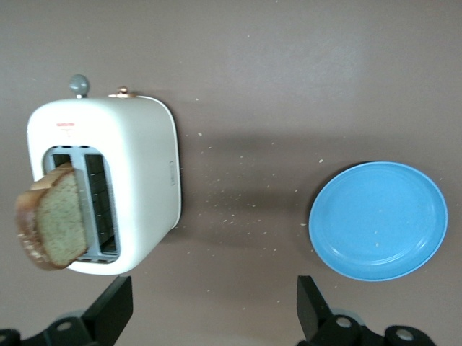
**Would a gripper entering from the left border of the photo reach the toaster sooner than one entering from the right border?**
Yes.

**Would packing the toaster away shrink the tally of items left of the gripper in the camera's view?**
Yes.

